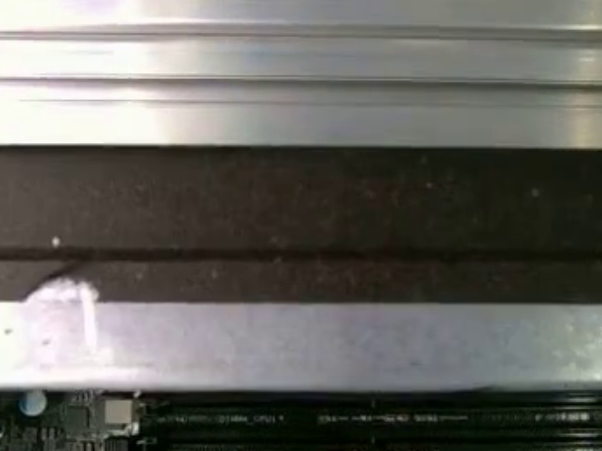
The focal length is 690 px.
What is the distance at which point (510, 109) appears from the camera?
0.231m

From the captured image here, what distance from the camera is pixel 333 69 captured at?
23.3cm

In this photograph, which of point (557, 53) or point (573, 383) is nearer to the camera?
point (573, 383)

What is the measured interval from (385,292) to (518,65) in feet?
0.655

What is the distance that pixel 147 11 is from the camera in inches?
9.22

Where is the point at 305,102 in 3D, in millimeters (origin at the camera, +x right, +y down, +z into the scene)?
(2, -41, 233)

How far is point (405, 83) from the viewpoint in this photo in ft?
0.763

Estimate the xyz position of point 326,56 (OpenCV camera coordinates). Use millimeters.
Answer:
(9, -56, 233)

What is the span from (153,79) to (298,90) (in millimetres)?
48

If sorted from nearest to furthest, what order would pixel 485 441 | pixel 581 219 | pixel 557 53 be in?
pixel 581 219 < pixel 485 441 < pixel 557 53

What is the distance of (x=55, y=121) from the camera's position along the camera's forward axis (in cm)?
23.3

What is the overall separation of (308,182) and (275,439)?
0.519 ft

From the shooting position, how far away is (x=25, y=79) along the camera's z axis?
0.234 metres

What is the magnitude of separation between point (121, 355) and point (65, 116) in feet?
0.645

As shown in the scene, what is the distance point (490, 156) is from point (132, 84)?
0.654 feet

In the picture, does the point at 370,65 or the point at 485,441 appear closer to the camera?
the point at 485,441

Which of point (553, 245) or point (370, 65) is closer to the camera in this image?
point (553, 245)

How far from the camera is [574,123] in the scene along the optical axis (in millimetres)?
231

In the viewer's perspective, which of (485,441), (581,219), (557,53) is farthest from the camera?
(557,53)

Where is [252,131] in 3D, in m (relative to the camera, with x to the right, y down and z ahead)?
(-0.016, -0.031, 0.233)

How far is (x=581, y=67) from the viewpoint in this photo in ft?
0.757

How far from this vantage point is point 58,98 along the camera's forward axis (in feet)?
0.766

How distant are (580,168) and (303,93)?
18.6 cm
